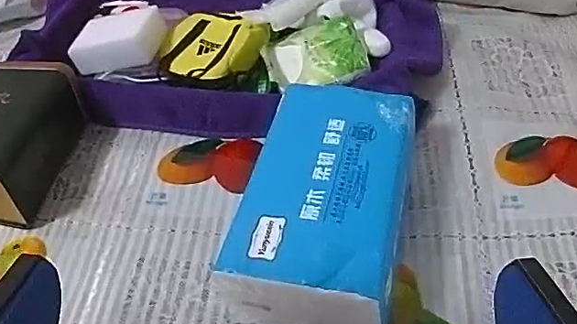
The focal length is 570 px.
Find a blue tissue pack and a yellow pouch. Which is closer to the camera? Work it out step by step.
Blue tissue pack: at (310, 253), depth ≈ 27.6 cm
Yellow pouch: at (212, 47), depth ≈ 47.1 cm
Compare the depths: 27.6 < 47.1
Closer: blue tissue pack
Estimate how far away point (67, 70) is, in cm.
42.0
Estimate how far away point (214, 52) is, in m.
0.47
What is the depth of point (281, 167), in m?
0.32
